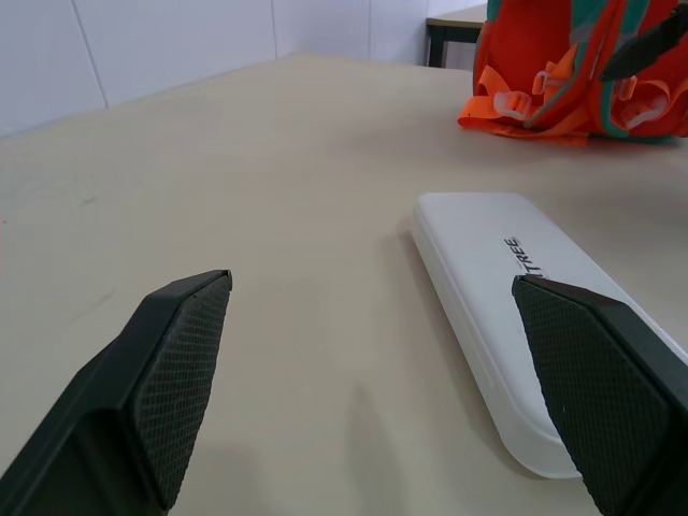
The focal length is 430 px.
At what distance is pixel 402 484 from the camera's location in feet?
0.49

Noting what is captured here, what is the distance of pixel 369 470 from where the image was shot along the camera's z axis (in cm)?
15.2

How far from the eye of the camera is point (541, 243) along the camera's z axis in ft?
0.73

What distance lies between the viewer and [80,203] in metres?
0.33

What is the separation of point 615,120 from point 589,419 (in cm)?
43.4

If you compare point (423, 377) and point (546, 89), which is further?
point (546, 89)

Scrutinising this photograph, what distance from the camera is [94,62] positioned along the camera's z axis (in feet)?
1.78

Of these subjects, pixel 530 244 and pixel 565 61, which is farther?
pixel 565 61

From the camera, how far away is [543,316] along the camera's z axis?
0.294 ft

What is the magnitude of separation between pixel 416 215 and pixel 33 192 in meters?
0.32

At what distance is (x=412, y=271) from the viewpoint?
24.8 centimetres

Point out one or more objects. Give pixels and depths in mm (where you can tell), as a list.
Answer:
- backpack (570,65): 388 mm
- box (506,290)

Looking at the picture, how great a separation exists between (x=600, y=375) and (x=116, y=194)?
363 mm

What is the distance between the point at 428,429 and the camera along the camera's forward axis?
0.541ft

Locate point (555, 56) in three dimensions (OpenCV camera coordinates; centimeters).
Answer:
(20.1, -19.5, 40.0)

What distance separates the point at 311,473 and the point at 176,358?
0.10 meters

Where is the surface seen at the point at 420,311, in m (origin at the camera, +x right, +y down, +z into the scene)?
(0.039, 0.027, 0.219)

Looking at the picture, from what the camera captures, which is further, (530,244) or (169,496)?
(530,244)
